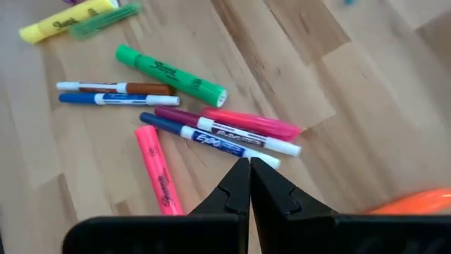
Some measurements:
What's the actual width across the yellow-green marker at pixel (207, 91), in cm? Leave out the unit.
1.6
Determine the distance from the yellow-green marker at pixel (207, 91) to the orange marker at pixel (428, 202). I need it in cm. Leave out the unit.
18.5
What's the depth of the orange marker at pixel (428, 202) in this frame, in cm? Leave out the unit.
16.0
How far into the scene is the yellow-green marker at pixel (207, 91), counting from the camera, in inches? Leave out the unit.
7.9
